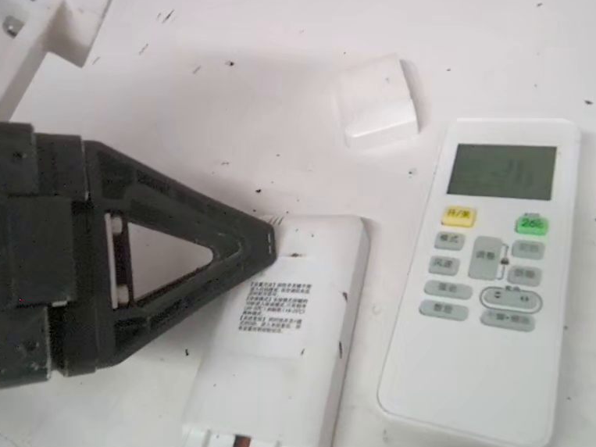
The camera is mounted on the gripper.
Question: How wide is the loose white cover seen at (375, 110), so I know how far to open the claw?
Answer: That'd be about 3.7 centimetres.

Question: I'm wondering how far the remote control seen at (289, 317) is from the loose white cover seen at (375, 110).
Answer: Best guess: 11.3 centimetres.

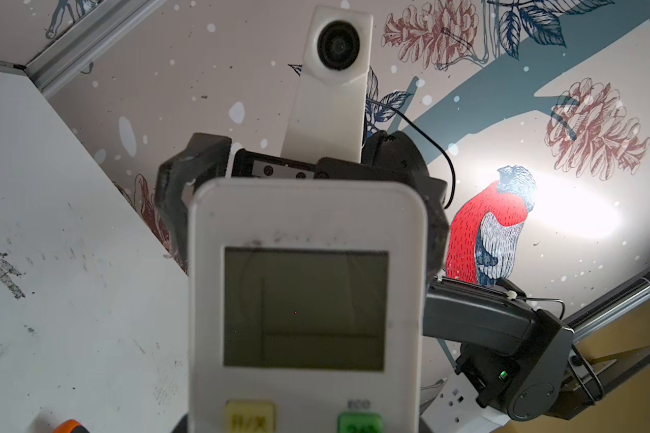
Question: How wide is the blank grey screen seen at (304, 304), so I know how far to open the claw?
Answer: That'd be about 2.6 centimetres.

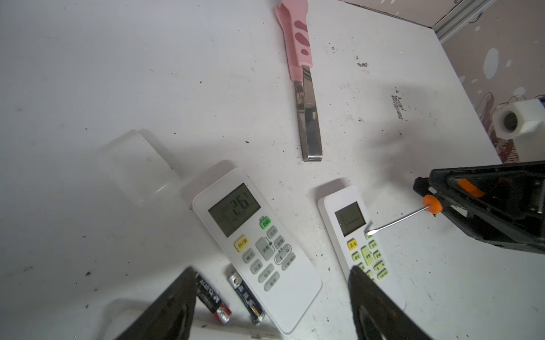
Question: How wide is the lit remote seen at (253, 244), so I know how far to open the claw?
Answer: That'd be about 5.3 centimetres.

